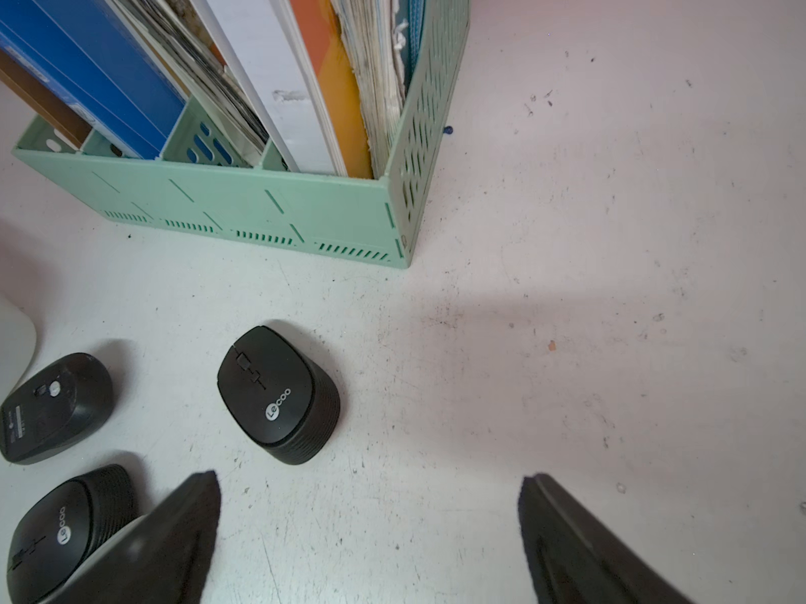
Q: On which side of the mint-green file organizer at pixel (353, 219) do the gripper's jaws appear in the photo, left or right? Answer in JSON.
A: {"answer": "right"}
Q: To come in line with the gripper, should the black mouse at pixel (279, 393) be moved right or left in this photo? Answer in JSON.
A: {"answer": "right"}
Q: relative to the black mouse, is the mint-green file organizer at pixel (353, 219) down or up in the photo
Answer in JSON.
A: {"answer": "up"}
